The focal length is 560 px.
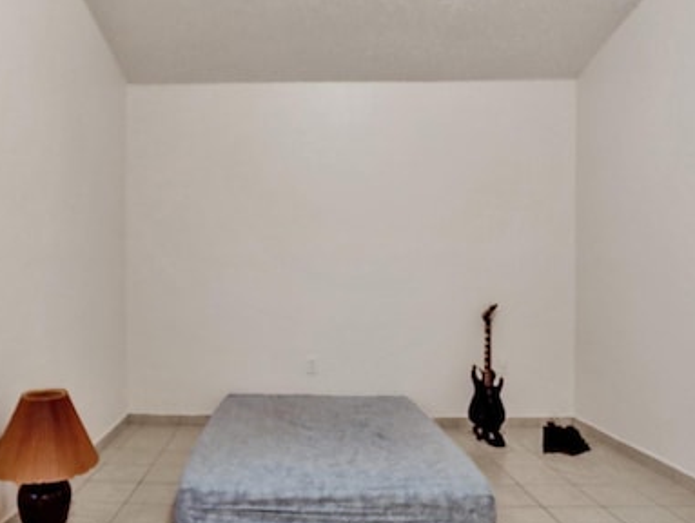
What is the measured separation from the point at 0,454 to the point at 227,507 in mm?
961

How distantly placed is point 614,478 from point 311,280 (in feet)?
7.40

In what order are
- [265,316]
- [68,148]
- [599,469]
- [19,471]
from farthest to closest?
1. [265,316]
2. [599,469]
3. [68,148]
4. [19,471]

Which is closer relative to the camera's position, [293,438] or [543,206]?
[293,438]

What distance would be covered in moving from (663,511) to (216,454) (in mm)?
2207

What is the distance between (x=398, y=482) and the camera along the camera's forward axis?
2.56m

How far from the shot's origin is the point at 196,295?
4.14 meters

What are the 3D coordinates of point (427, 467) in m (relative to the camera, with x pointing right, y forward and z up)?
(0.37, 2.73, -0.99)

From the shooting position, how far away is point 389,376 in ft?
14.0

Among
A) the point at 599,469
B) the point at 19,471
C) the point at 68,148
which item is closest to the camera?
the point at 19,471

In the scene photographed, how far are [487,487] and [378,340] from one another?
180 centimetres

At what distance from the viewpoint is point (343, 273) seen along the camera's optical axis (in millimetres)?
4255

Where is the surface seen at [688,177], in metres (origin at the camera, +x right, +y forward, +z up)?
(1.81, 3.29, 0.45)

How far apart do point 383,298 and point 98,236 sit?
2089mm

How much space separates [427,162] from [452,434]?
79.0 inches

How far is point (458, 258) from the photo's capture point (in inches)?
171

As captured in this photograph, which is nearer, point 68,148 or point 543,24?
point 68,148

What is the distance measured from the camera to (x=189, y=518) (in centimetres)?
237

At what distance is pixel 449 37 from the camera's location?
12.7ft

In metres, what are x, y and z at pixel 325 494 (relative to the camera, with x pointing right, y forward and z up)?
(-0.11, 2.45, -1.03)

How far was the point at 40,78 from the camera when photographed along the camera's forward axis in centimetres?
264

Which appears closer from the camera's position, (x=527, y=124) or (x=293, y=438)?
(x=293, y=438)

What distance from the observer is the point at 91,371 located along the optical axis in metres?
3.28
